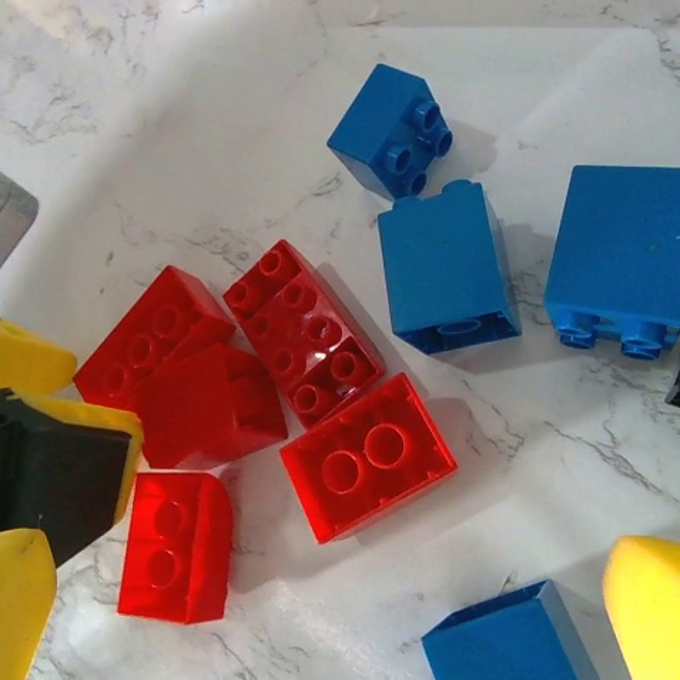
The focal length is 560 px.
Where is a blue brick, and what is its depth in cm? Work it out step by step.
Location: (635, 220)
Opposite edges: (608, 338), (644, 168)
Size in pixels = √((644 - 608)² + (338 - 168)²) = 174 px
True size ≈ 4.4 cm
Distance from the camera = focal length × true size / size in pixels = 560 × 4.4 / 174 = 14.2 cm
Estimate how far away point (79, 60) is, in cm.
31.5
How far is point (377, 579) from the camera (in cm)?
17.8
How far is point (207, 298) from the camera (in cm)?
21.7
